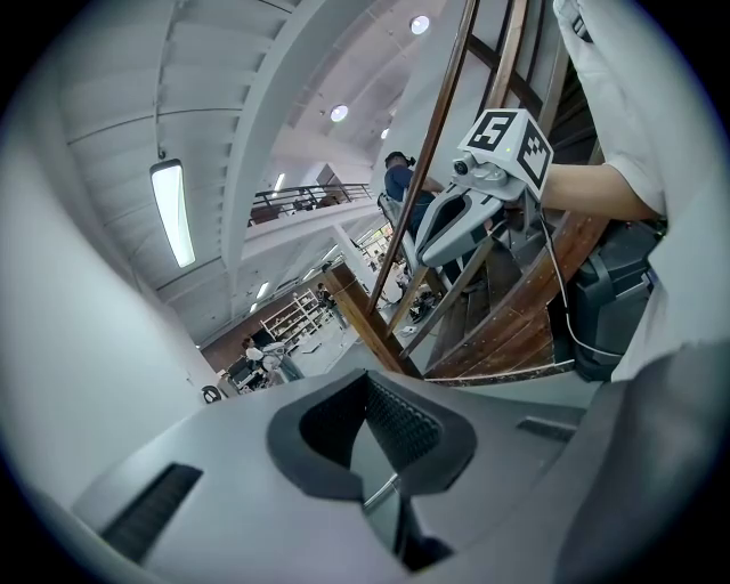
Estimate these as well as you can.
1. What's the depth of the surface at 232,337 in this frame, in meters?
Its depth is about 4.962m.
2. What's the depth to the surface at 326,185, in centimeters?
Maybe 459.6cm.
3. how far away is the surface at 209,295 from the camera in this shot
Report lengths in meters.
It's about 3.001m away.
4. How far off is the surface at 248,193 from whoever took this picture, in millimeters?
1299mm, roughly.
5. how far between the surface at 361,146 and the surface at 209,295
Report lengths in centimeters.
roughly 703.9cm
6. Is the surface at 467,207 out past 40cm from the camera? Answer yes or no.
No.
